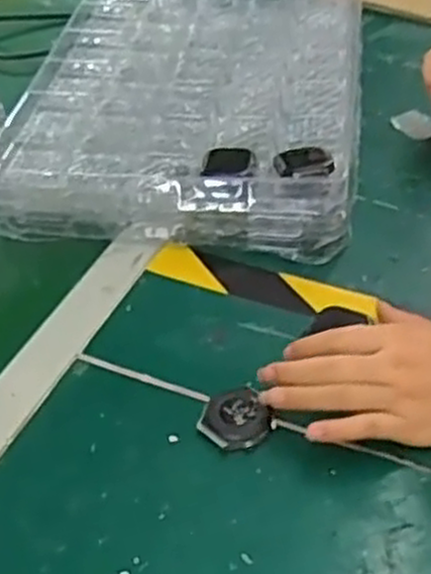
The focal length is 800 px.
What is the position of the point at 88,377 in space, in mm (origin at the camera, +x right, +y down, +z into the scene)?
(-90, 64, 557)

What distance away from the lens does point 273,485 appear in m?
0.485

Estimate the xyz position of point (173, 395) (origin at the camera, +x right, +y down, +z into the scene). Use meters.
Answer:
(-0.029, 0.075, 0.542)

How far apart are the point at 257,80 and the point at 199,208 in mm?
202

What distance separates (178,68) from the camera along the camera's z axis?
834 mm

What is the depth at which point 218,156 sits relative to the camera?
66.1 centimetres

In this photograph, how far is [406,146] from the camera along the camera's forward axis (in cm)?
78.5

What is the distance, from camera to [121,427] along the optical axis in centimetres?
52.2

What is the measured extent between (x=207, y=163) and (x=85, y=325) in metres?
0.168

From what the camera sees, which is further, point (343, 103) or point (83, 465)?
point (343, 103)

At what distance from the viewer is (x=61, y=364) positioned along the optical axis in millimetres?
564

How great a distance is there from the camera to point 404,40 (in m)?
0.940

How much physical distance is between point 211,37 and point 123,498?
1.859ft

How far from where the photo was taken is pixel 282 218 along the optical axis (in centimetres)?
64.1

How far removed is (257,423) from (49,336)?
17.5cm

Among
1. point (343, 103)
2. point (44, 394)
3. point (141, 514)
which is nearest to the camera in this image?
point (141, 514)

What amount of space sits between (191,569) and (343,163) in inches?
13.81

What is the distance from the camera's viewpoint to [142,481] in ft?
1.606

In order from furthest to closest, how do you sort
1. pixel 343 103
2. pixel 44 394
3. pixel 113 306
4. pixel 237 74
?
pixel 237 74 > pixel 343 103 > pixel 113 306 > pixel 44 394

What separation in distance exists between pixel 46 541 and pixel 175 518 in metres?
0.077

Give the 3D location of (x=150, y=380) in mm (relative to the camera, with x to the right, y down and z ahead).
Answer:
(-45, 66, 556)

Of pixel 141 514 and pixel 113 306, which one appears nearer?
pixel 141 514

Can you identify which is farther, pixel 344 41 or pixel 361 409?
pixel 344 41
